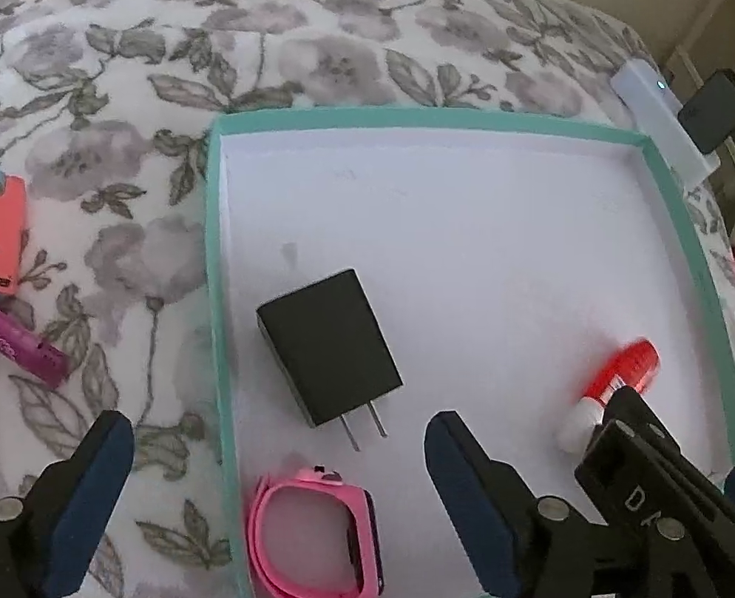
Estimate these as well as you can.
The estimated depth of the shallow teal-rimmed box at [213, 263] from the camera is 17.3 cm.
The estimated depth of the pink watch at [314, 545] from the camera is 16.8 cm.
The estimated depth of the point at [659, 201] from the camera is 26.8 cm.
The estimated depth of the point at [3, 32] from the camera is 23.5 cm.
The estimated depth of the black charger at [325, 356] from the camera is 16.8 cm.
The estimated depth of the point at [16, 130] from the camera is 20.6 cm.
